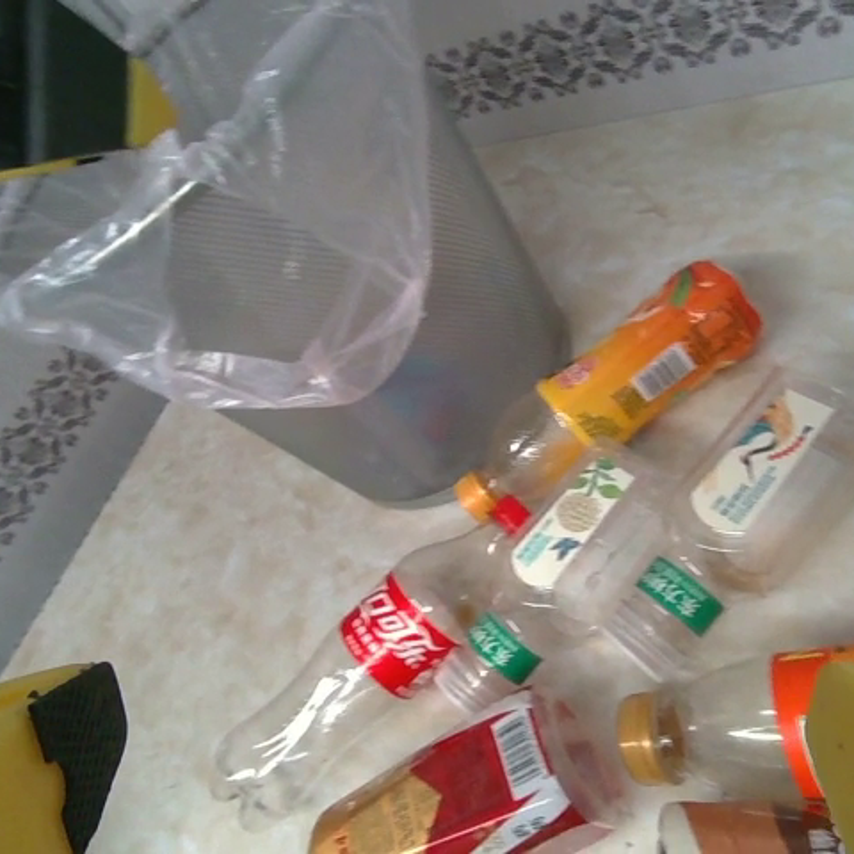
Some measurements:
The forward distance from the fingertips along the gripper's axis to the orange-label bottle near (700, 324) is 306 mm.
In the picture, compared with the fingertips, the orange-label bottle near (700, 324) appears higher.
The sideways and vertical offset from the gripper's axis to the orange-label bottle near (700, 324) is 133 mm right and 41 mm down.
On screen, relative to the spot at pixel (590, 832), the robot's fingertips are higher.
